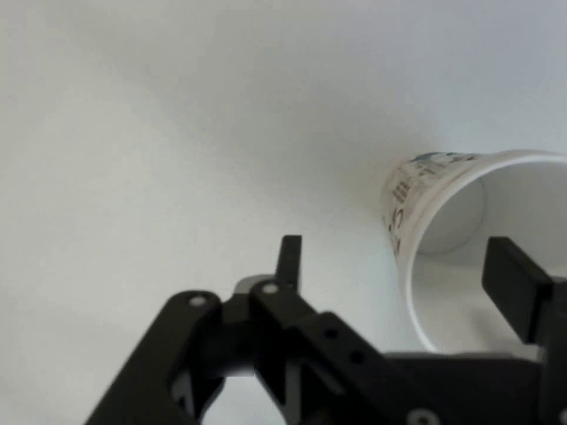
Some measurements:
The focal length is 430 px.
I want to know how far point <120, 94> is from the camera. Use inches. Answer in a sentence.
From where the picture was taken, point <120, 94> is about 10.1 inches away.
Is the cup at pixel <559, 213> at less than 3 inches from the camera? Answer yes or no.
No
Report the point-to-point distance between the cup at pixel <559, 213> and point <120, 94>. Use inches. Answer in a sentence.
As the crow flies, the cup at pixel <559, 213> to point <120, 94> is 9.3 inches.
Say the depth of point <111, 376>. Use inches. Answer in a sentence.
The distance from the camera to point <111, 376> is 12.1 inches.
